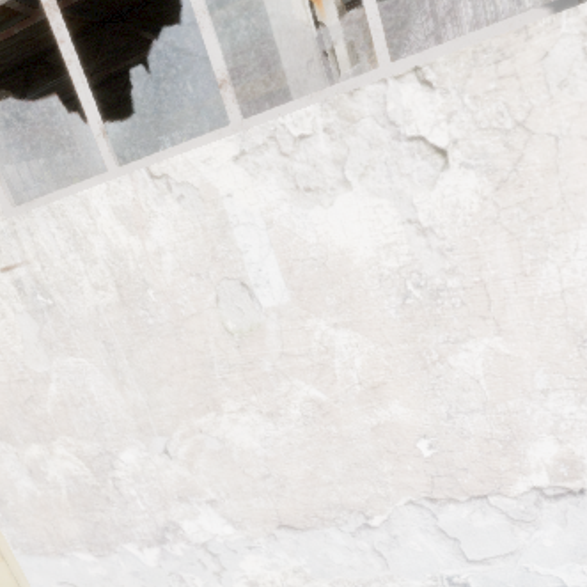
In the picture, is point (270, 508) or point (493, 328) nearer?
point (493, 328)

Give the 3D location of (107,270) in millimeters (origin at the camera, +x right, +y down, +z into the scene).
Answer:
(-1318, -158, 3846)

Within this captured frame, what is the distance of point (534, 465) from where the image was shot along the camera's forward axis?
3.86 m

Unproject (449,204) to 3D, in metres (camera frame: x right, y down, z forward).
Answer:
(0.86, -0.50, 3.42)

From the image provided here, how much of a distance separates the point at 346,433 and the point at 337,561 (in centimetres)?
114

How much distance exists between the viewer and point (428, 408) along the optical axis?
3841mm

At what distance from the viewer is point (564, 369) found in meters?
3.63

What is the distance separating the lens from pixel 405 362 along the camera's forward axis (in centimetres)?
376

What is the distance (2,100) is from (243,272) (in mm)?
9899

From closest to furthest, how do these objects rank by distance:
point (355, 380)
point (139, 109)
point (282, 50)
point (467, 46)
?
point (467, 46) < point (355, 380) < point (282, 50) < point (139, 109)

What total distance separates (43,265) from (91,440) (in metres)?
1.47

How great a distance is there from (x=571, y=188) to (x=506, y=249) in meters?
0.44

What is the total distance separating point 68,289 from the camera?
12.9 ft

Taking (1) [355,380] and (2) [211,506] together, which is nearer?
(1) [355,380]

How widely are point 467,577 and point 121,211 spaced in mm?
3567

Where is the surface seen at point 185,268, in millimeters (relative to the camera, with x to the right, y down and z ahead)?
(-744, -161, 3762)

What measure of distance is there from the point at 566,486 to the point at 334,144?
2.64 metres

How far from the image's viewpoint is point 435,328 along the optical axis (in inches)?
144

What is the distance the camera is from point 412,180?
340cm

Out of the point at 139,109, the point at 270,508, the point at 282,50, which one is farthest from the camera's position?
the point at 139,109

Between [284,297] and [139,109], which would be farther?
[139,109]

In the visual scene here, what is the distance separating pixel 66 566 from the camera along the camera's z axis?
4850 mm

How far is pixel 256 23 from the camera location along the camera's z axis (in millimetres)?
26482
